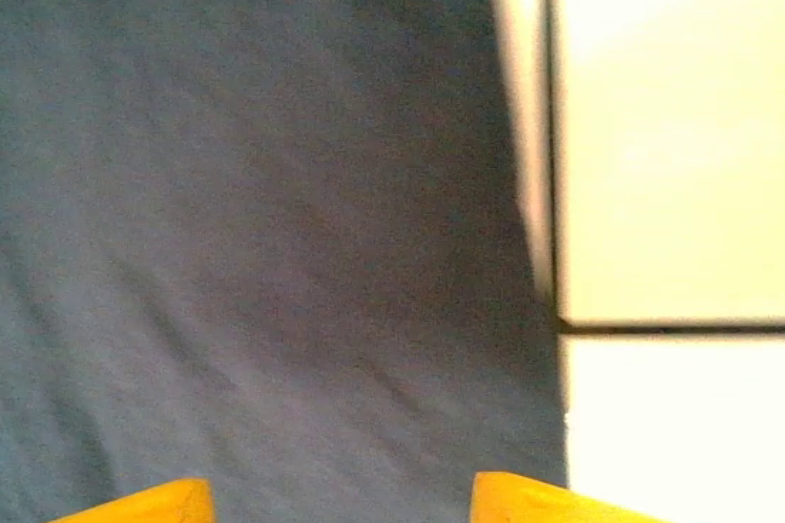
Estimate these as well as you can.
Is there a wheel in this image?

No.

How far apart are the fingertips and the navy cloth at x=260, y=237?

7.6 cm.

